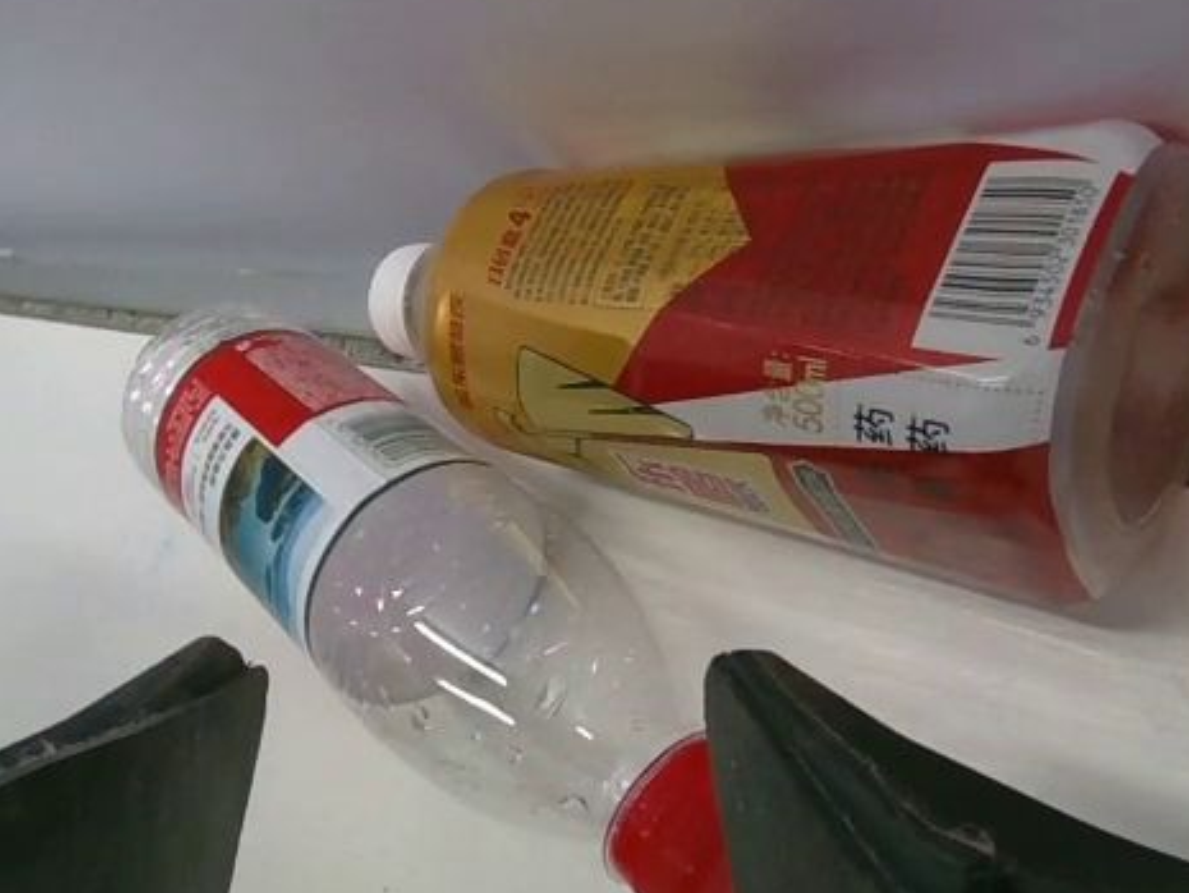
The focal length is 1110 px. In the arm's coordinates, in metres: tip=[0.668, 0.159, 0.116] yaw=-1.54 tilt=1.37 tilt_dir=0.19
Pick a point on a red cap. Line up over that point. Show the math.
Red cap: pixel (668, 861)
Spot straight below the gripper: (668, 745)
Error right in the image ≈ -0.001 m
Error up in the image ≈ -0.020 m
Image right, in the arm's axes = (cos(yaw), sin(yaw)) = (cos(-1.54), sin(-1.54)) = (0.031, -1.000)
Image up, in the arm's axes = (-sin(yaw), cos(yaw)) = (1.000, 0.031)
Move = error right * image right + error up * image up = -0.001 * (0.031, -1.000) + (-0.020) * (1.000, 0.031) = (-0.020, 0.000) m
New position = tip + move = (0.668, 0.159) + (-0.020, 0.000) = (0.648, 0.159) m
Distance to move = sqrt((-0.020)^2 + 0.000^2) = 0.02000 m
Already lined up (within 0.02 m)? 0.02000 >= 0.02, so no
